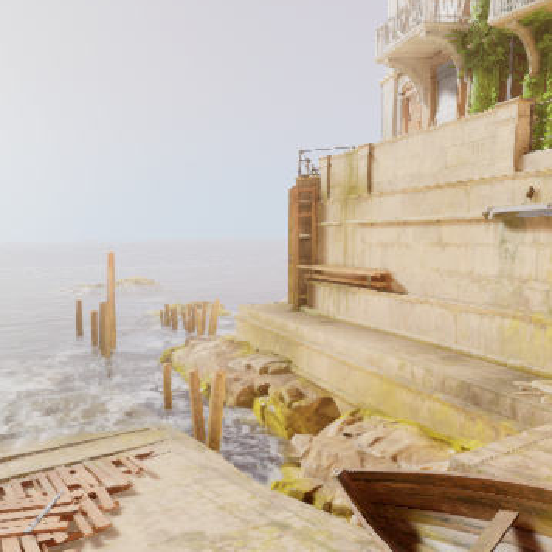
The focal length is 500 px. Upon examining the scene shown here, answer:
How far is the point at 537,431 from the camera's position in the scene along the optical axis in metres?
7.80

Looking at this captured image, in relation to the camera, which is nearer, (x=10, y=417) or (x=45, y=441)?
(x=45, y=441)

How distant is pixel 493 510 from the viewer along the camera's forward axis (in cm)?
624

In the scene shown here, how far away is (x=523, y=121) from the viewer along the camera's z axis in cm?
1166

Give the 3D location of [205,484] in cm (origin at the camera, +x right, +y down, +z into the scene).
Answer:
(-150, 437, 998)

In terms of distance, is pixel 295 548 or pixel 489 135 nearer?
pixel 295 548

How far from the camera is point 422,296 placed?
13.9 m

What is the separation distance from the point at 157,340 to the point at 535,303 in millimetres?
24910

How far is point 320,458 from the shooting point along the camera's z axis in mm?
11160

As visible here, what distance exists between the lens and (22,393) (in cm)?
1864

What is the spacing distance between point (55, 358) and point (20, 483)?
17.7 meters

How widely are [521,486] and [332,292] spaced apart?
12107mm

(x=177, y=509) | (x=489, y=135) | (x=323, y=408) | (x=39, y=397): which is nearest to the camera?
(x=177, y=509)

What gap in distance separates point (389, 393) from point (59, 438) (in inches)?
367

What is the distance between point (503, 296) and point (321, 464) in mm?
5505

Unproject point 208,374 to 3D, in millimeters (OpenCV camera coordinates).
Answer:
(-2675, 3842, 18676)

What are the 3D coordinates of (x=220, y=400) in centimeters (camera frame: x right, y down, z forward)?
(-154, 339, 1306)

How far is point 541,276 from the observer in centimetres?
1111

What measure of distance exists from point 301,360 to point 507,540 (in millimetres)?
10217

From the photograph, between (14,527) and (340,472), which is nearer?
(340,472)

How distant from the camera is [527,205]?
11.0m

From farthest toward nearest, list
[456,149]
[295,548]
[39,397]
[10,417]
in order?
[39,397], [10,417], [456,149], [295,548]

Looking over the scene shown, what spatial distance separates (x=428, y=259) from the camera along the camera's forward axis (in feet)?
45.9
